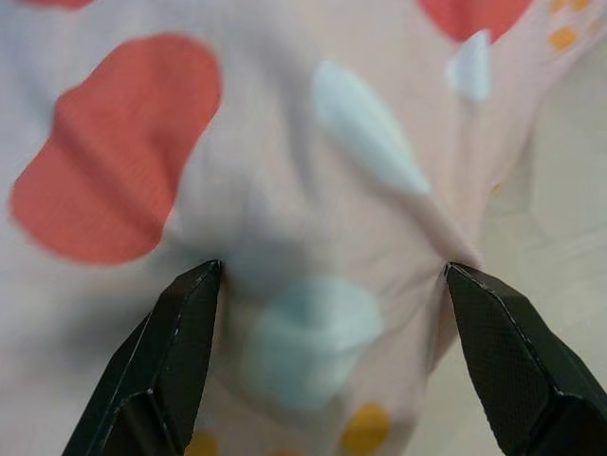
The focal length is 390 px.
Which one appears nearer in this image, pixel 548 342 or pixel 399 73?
pixel 548 342

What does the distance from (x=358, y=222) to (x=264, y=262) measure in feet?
0.084

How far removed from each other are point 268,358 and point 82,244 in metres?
0.056

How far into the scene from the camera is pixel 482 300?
0.091 m

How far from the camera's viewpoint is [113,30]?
0.315ft

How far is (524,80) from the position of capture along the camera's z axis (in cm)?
12.8

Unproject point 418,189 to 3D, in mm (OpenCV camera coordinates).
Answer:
(29, -9, 97)

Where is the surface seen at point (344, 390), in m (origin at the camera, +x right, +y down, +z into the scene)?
(0.011, 0.043, 0.100)

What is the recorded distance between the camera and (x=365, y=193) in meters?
0.096

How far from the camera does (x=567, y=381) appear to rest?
2.64 inches

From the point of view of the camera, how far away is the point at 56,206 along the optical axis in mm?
98

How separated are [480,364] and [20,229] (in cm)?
11.8

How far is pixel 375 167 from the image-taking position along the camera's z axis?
95mm

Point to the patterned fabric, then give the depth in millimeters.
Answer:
[313,238], 94 millimeters

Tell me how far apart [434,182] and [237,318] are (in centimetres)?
6.4

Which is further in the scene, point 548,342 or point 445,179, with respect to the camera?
point 445,179

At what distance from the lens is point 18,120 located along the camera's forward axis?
0.310 feet
